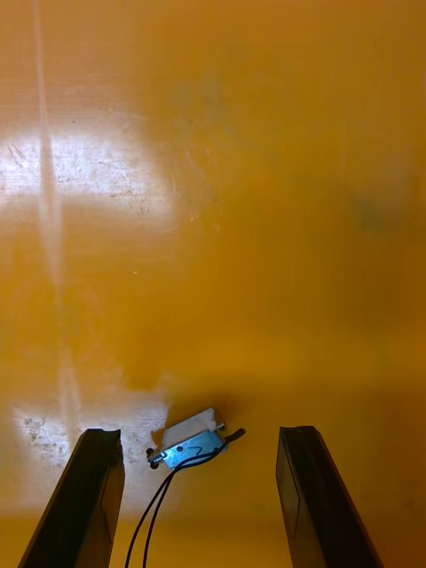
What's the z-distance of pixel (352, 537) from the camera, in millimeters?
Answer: 67
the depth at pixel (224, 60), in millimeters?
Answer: 96
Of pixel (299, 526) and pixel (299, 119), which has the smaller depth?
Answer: pixel (299, 526)
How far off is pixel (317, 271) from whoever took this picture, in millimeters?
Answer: 110
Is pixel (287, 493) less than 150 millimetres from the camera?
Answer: Yes.
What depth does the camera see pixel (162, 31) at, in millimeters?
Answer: 94
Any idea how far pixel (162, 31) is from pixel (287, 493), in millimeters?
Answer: 127
